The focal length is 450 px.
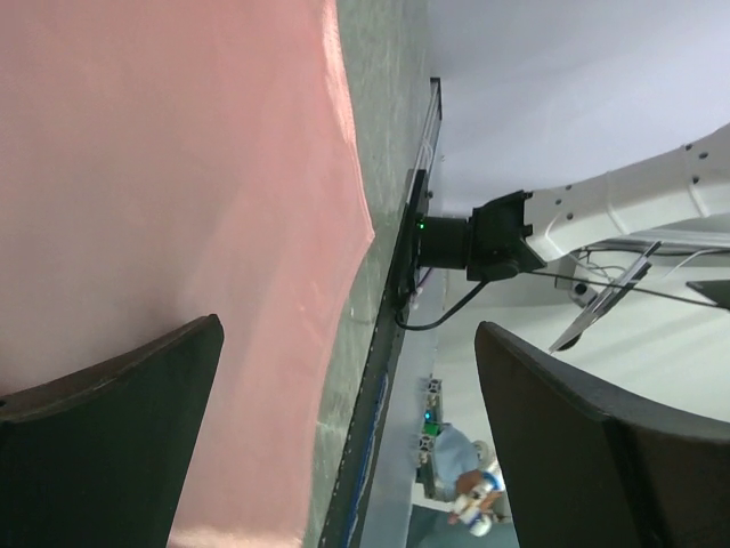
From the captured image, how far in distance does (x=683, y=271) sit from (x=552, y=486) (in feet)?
3.48

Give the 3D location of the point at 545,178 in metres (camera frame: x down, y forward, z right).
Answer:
(-0.173, 0.783, 0.321)

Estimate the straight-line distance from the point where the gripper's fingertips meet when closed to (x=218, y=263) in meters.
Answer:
0.06

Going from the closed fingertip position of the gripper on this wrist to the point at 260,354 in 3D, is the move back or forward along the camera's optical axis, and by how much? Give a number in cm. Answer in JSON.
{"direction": "forward", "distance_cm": 5.8}

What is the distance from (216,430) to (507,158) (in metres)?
0.72

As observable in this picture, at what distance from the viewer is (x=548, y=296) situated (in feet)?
3.87

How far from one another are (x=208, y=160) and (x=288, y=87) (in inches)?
2.93

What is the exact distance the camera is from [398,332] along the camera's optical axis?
513 millimetres

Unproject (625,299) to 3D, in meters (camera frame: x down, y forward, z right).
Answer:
(0.059, 1.139, 0.675)

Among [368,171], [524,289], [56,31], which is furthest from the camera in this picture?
[524,289]

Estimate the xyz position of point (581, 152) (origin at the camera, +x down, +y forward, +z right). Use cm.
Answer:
(-20.4, 72.8, 35.8)

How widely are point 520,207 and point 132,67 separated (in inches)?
16.63

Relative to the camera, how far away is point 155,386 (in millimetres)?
104

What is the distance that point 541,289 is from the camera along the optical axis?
1169 millimetres

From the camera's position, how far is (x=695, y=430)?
6.2 cm

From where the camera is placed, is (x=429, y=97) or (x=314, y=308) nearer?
(x=314, y=308)

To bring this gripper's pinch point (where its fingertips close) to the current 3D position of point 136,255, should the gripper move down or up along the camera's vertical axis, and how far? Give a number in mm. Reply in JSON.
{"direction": "up", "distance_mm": 24}

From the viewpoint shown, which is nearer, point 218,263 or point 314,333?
point 218,263

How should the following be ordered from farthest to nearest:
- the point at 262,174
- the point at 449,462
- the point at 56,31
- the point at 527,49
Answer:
the point at 449,462
the point at 527,49
the point at 262,174
the point at 56,31

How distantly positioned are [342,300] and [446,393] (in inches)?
55.56

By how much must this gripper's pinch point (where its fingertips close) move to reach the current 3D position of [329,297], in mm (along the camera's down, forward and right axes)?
(-5, 130, -15)

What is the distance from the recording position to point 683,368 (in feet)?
4.16

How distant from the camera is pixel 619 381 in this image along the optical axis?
1374 millimetres

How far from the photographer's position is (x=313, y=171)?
25.0cm

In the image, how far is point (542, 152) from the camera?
2.436 ft

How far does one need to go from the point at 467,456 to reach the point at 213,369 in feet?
3.27

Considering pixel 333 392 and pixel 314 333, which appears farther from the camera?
pixel 333 392
